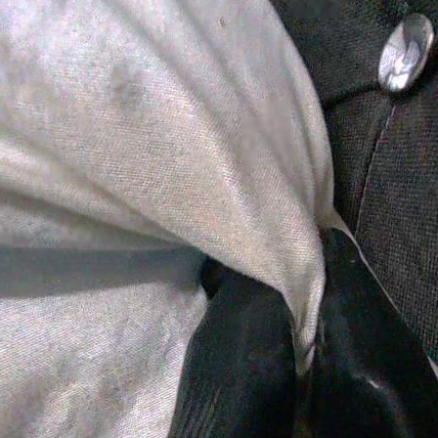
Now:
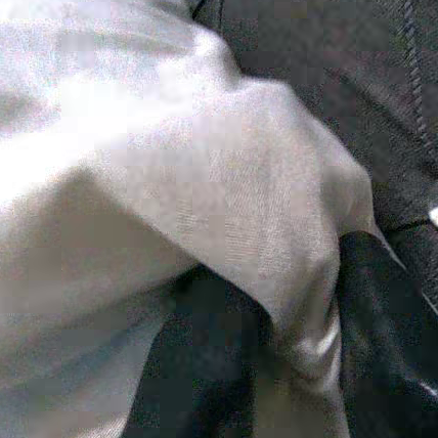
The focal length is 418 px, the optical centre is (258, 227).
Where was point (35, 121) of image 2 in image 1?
out of view
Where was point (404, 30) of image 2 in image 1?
out of view
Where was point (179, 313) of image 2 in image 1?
on the gripper
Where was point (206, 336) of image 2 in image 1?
moved
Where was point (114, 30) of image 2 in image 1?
out of view
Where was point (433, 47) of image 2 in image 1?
out of view
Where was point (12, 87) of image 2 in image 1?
out of view
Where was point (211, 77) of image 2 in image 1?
out of view
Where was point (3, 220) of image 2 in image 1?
out of view
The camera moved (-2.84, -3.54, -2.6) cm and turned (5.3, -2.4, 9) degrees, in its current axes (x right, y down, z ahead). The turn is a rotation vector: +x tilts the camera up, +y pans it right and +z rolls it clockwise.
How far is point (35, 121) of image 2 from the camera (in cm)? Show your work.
In image 1: out of view, so can't triangulate
Estimated depth ≈ 8.2 cm
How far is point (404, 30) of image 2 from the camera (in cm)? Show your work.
In image 1: out of view, so can't triangulate
Estimated depth ≈ 15.2 cm
